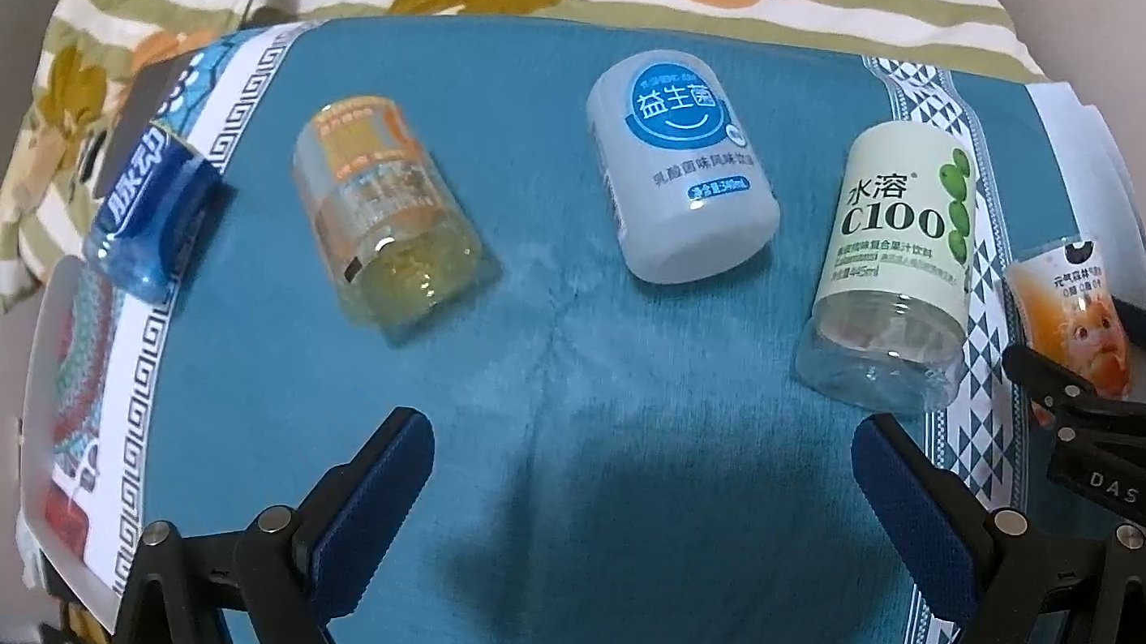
Input: What is the depth value of the teal cloth seen at (650, 505) in mm?
Output: 175 mm.
Input: Can the camera see the orange-yellow cup right now? Reply YES or NO.
Output: YES.
Input: Measure the width of the white cup seen at (682, 173) from the image. Report lengths in mm.
Output: 53 mm.
Input: Give the pixel coordinates of the orange cartoon-label cup.
Output: (1071, 311)
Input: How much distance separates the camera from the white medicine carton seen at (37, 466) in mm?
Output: I don't see the white medicine carton anywhere in the frame.
